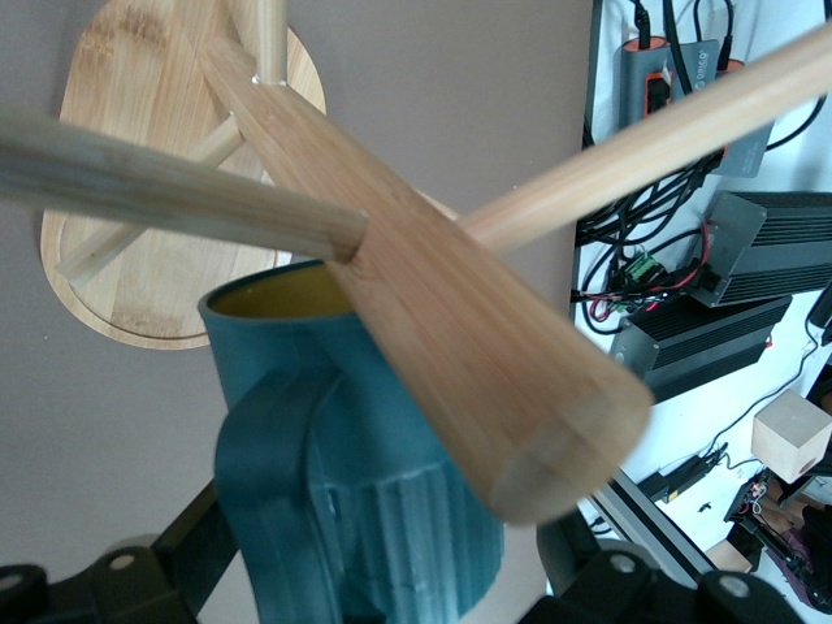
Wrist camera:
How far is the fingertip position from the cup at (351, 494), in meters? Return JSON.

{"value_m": 0.062}

